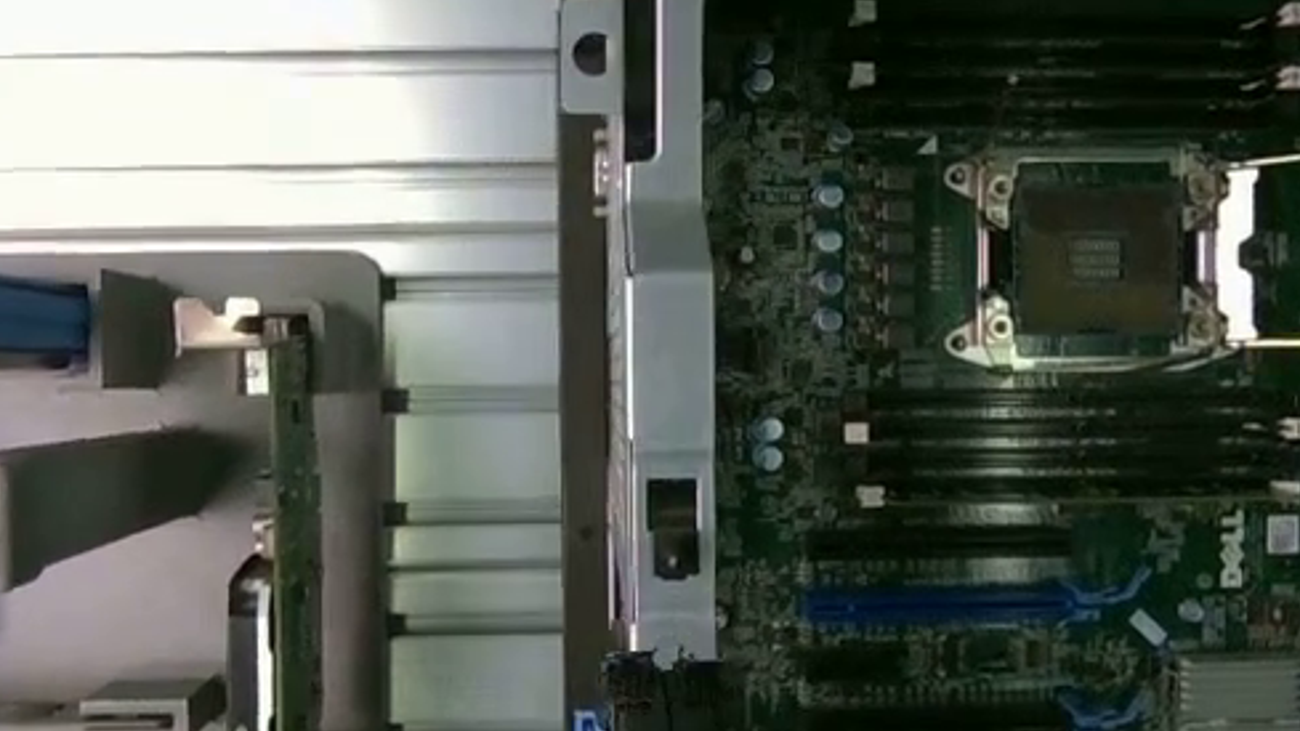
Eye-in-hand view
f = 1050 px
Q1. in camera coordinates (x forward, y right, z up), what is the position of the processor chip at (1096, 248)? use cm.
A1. (35.2, 16.6, 4.7)

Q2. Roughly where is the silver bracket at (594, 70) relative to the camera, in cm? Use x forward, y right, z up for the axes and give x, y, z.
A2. (21.9, -0.2, 6.7)

